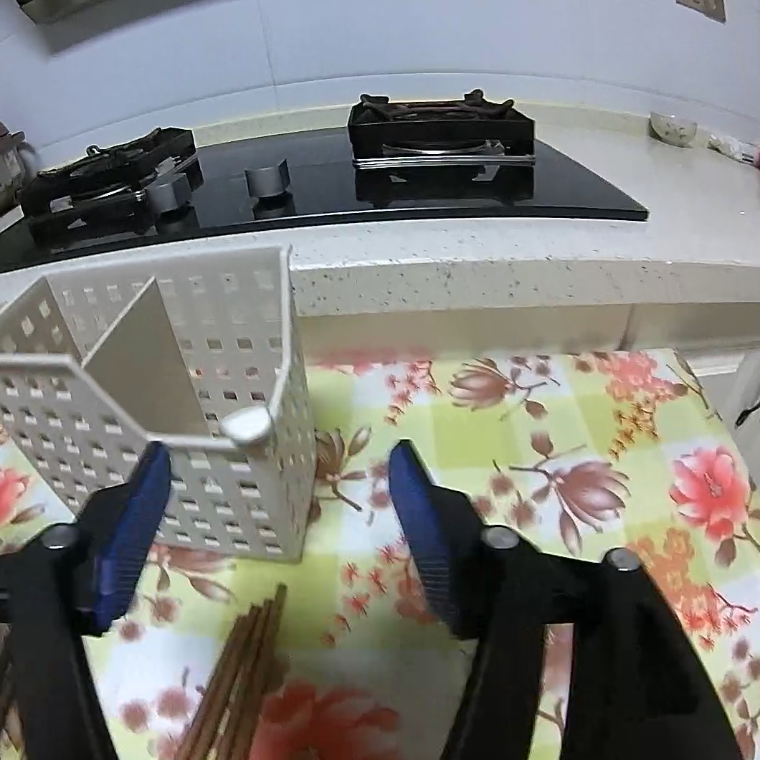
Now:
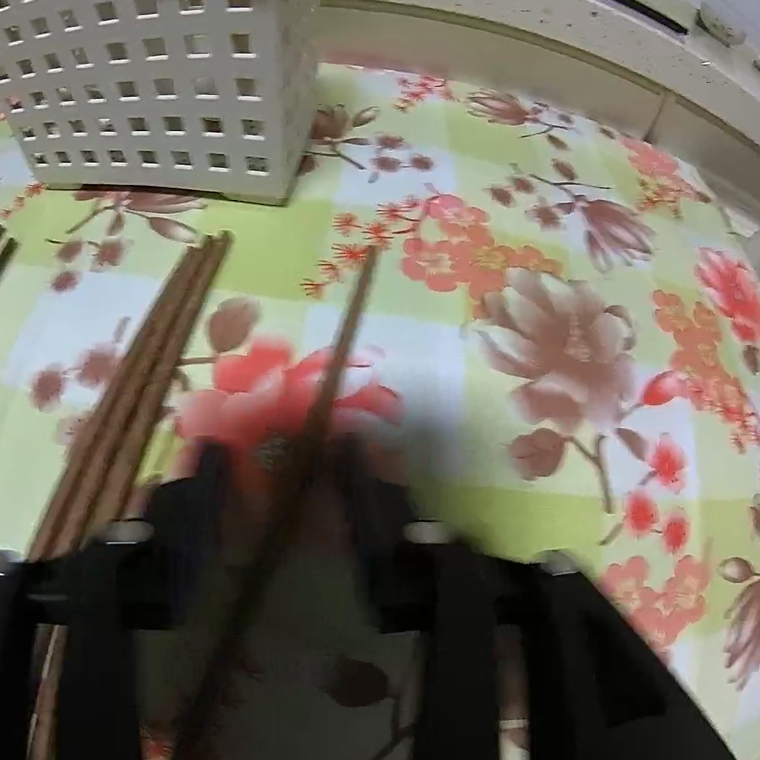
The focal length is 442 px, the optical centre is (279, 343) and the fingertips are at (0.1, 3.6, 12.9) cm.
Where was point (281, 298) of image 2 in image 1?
[304, 650]
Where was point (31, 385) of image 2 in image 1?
[121, 713]
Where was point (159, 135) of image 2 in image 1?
[189, 525]
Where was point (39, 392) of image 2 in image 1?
[129, 719]
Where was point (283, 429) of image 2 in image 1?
[316, 744]
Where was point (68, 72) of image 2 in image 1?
[101, 476]
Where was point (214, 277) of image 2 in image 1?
[263, 643]
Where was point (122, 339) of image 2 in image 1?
[187, 684]
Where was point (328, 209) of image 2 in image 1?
[335, 561]
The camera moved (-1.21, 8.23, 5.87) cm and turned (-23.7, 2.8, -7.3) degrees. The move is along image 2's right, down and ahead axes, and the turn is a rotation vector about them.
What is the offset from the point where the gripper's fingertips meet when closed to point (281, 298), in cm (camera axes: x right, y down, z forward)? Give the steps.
Same point in image 1: (304, 650)
Lens distortion: too large to triangulate
Estimated depth ≈ 16.3 cm
Right of the camera = (x − centre x) × depth ÷ focal length = (281 − 279) × 16.3 ÷ 442 = 0.1 cm
Down from the camera = (y − centre y) × depth ÷ focal length = (298 − 343) × 16.3 ÷ 442 = -1.7 cm
Offset = (right, down, depth) − fingertips = (0.1, -1.7, 16.3) − (0.1, 3.6, 12.9) = (0.0, -5.3, 3.4) cm
Would closing now pinch that exact spot? no
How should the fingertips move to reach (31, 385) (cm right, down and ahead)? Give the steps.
Same point in image 1: (121, 713)
Lens distortion: too large to triangulate
Estimated depth ≈ 14.9 cm
Right of the camera ≈ -9.5 cm
Down from the camera ≈ 1.6 cm
Offset = (right, down, depth) − fingertips = (-9.5, 1.6, 14.9) − (0.1, 3.6, 12.9) = (-9.6, -2.0, 2.0) cm
Would closing now pinch that exact spot? no
